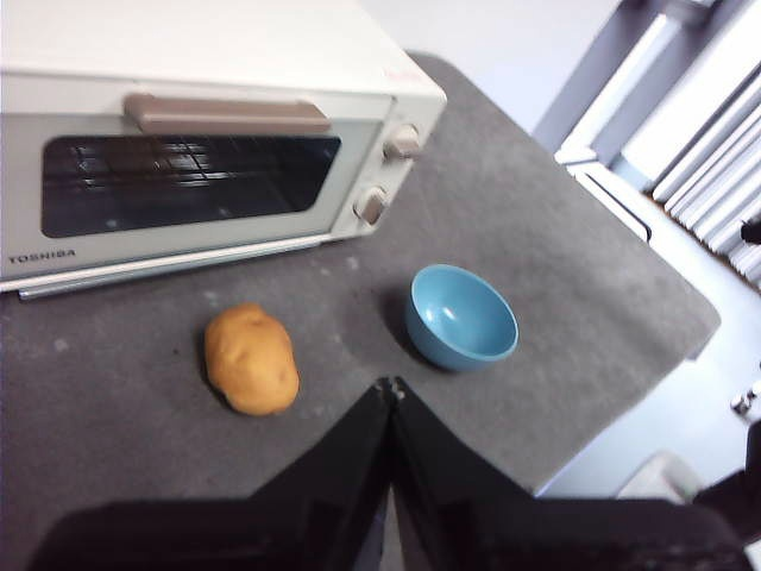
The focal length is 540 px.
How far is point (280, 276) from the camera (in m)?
0.542
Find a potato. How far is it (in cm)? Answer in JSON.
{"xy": [250, 353], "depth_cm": 40.1}
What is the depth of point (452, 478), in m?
0.083
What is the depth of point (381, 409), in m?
0.109
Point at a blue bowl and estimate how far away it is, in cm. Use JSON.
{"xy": [460, 321], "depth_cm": 58.9}
